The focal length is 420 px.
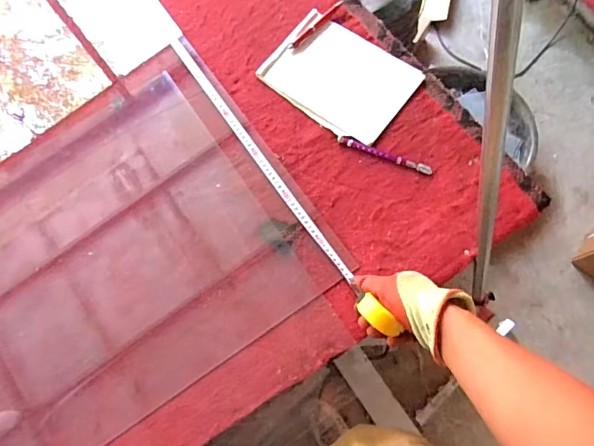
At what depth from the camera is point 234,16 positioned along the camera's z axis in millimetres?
869

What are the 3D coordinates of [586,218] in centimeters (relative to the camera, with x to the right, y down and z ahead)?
(108.5, -1.5, 158.9)

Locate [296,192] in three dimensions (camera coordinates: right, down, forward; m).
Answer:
(0.000, -0.053, 0.732)

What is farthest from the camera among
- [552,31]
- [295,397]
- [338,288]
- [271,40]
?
[552,31]

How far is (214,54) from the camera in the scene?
2.781ft

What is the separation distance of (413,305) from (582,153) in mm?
1574

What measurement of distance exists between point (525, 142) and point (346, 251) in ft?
3.901

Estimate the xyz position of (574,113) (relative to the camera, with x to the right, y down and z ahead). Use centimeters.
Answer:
(113.5, -44.6, 174.7)

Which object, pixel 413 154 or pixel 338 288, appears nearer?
pixel 338 288

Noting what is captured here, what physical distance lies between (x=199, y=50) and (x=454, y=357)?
729 mm

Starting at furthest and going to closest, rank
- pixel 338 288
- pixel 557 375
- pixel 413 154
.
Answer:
1. pixel 413 154
2. pixel 338 288
3. pixel 557 375

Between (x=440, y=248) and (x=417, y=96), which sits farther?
(x=417, y=96)

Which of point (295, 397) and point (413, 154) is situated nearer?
point (413, 154)

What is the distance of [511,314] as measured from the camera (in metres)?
1.489

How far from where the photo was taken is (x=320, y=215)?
0.715 m

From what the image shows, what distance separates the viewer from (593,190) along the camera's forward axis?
5.365ft

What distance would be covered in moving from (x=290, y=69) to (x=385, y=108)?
0.197 meters

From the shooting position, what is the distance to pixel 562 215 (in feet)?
5.185

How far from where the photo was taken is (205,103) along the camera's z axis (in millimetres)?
801

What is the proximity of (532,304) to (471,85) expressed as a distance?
2.804 ft

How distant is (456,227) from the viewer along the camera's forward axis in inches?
27.15

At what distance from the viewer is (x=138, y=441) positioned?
0.620 meters

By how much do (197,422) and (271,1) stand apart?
2.611ft
